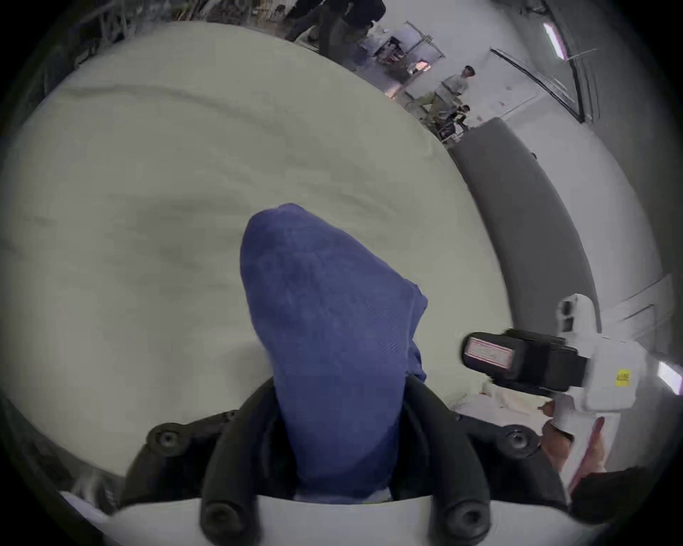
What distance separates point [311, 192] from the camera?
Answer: Estimated at 280 millimeters.
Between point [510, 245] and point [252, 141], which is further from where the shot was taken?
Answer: Point [510, 245] is further.
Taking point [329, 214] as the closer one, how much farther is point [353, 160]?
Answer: Looks like 86 millimeters.
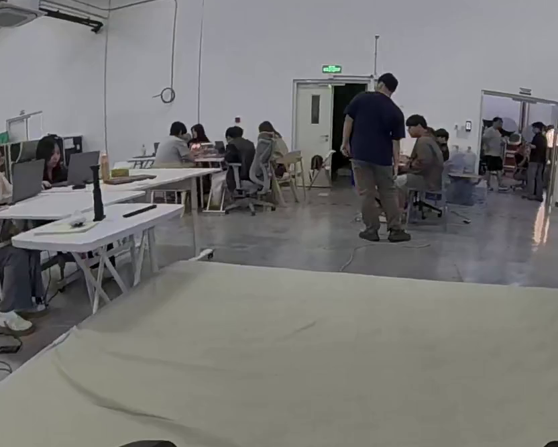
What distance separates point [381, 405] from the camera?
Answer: Estimated at 699 millimeters.
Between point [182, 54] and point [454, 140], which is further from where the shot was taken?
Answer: Point [182, 54] is further.
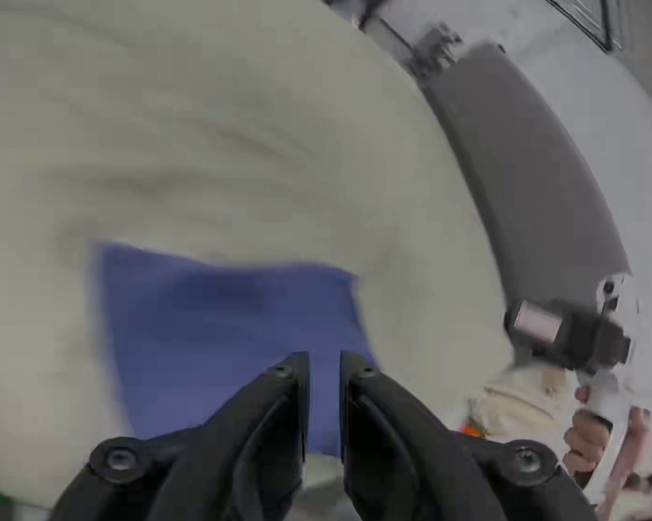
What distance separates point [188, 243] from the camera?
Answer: Estimated at 217 millimeters.
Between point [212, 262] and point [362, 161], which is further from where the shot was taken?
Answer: Point [362, 161] is further.
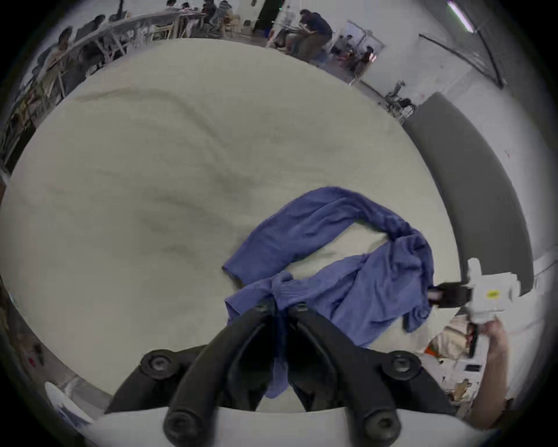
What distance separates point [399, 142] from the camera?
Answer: Estimated at 637 millimeters.
